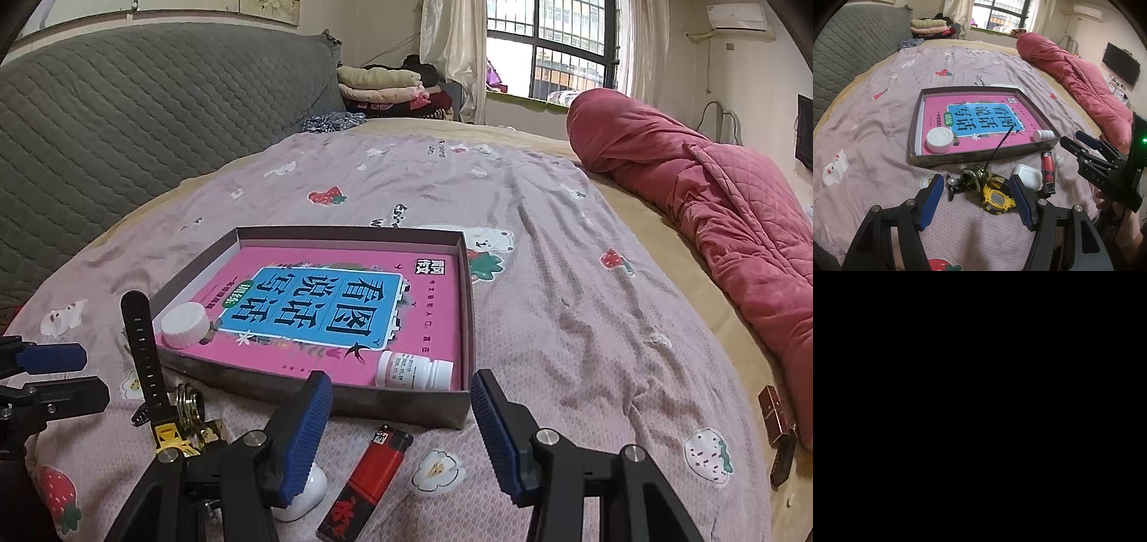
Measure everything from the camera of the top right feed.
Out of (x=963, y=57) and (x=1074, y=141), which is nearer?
(x=1074, y=141)

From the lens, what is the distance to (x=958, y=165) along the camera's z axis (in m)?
0.21

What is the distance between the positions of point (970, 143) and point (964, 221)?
140 millimetres

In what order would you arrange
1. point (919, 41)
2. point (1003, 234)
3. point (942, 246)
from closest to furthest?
1. point (942, 246)
2. point (1003, 234)
3. point (919, 41)

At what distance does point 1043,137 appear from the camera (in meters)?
0.25

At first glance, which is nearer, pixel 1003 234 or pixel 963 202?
pixel 1003 234

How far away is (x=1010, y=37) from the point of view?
2.14 m

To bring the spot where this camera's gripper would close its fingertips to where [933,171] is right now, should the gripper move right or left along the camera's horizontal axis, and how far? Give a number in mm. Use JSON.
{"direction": "left", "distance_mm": 69}

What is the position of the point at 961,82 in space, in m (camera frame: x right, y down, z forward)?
(-0.059, -0.219, 0.426)

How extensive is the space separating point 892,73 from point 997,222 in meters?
0.63

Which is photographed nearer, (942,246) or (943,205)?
(942,246)

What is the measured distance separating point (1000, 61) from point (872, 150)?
2.480 feet

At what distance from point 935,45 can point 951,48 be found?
1.268ft

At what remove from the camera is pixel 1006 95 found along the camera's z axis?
39.6cm

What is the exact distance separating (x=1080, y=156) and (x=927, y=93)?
0.37 meters

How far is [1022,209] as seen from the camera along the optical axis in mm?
80

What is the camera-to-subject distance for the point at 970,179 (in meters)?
0.19

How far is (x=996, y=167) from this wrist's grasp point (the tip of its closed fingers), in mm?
102

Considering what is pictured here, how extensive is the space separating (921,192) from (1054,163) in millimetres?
255

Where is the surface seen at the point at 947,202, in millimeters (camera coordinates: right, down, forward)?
(-46, 88, 172)

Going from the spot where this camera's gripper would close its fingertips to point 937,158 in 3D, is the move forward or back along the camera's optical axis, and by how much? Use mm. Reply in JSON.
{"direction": "forward", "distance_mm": 56}

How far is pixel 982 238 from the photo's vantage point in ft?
0.46

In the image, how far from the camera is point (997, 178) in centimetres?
20.4

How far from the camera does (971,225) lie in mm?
152

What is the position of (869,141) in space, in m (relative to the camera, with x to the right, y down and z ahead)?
(-0.233, -0.002, 0.205)

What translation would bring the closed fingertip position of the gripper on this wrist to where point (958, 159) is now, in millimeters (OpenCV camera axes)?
(-31, -9, 71)

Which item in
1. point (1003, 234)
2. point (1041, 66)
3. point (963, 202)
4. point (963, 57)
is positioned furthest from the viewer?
point (1041, 66)
